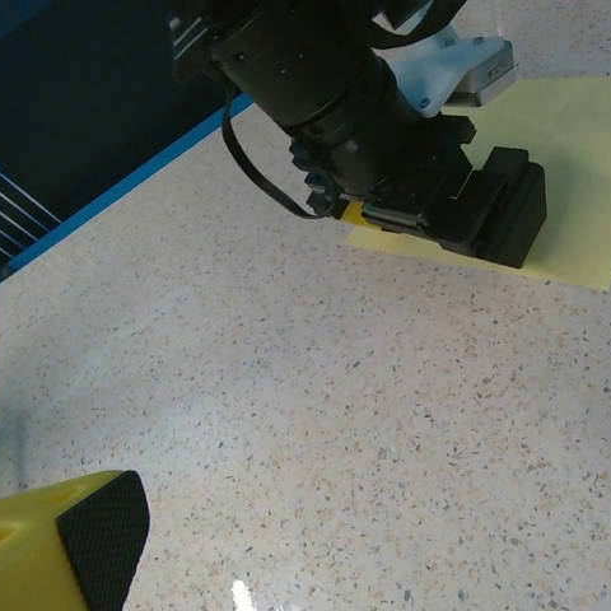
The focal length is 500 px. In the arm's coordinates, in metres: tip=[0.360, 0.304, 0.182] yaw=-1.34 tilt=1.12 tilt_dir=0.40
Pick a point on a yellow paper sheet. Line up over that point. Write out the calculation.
Yellow paper sheet: at (592, 130)
Spot straight below the gripper: (513, 599)
Offset right in the image ~ 0.106 m
Offset up in the image ~ 0.294 m
Image right, in the arm's axes = (cos(yaw), sin(yaw)) = (cos(-1.34), sin(-1.34)) = (0.229, -0.973)
Image up, in the arm's axes = (-sin(yaw), cos(yaw)) = (0.973, 0.229)
Move = offset right * image right + offset up * image up = 0.106 * (0.229, -0.973) + 0.294 * (0.973, 0.229) = (0.310, -0.036) m
New position = tip + move = (0.360, 0.304) + (0.310, -0.036) = (0.670, 0.268) m
Distance to move = sqrt(0.310**2 + (-0.036)**2) = 0.312 m
Already lined up (within 0.02 m)? 0.312 >= 0.02, so no
